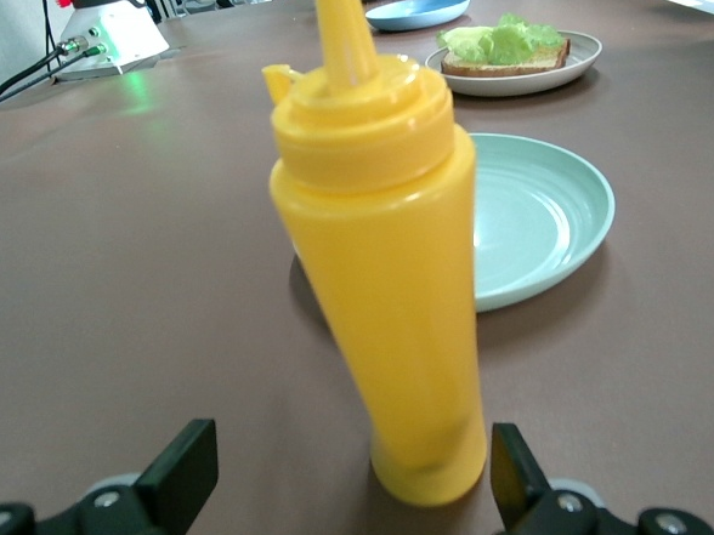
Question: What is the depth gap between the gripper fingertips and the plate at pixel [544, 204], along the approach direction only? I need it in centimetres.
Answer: 15.4

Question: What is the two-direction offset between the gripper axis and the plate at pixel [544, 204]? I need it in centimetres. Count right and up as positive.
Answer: [11.4, 8.0]

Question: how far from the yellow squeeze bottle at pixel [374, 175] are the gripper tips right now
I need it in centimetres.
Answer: 10.9

